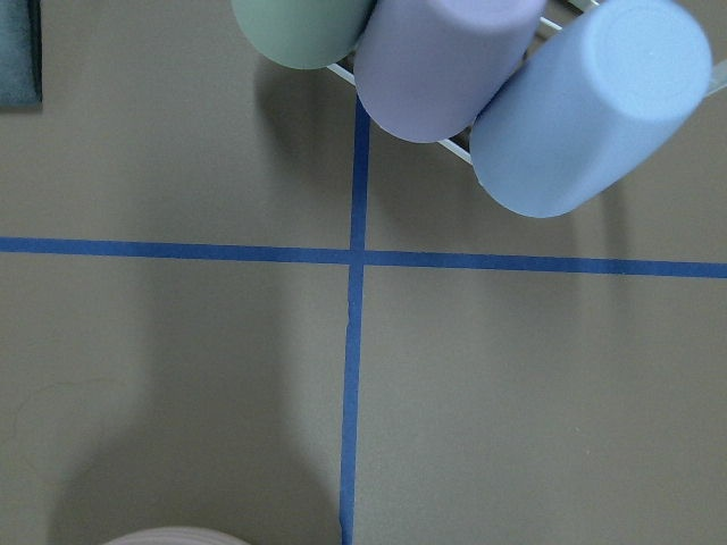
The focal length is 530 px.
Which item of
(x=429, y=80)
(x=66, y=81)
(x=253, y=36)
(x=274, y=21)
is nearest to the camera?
(x=429, y=80)

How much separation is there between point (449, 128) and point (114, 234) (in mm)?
233

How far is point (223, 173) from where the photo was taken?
1.162 ft

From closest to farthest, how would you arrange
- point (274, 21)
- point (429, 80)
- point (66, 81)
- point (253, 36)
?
point (429, 80), point (274, 21), point (253, 36), point (66, 81)

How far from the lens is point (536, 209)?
0.274m

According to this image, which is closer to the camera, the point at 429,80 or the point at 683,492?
the point at 429,80

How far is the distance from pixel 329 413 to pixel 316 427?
0.043ft

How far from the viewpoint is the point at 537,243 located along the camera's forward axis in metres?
0.355

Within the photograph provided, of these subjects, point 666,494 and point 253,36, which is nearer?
point 253,36

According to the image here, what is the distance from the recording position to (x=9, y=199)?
35.4 cm

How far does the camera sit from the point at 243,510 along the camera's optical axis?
359 millimetres

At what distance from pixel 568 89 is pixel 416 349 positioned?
0.201m

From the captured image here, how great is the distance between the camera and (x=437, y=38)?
21.1 centimetres

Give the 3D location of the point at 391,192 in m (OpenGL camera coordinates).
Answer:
(0.018, 0.053, -0.355)

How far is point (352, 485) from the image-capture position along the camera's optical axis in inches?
14.13

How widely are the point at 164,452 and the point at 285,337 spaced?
0.375ft

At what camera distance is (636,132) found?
7.93 inches

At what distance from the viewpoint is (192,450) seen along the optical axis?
1.176 feet

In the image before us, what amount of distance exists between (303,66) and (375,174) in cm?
8.8

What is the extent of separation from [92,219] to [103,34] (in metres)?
0.125

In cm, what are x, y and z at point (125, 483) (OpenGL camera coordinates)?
(-16.4, -14.5, -35.9)

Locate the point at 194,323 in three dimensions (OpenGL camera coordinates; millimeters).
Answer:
(-115, -35, -357)
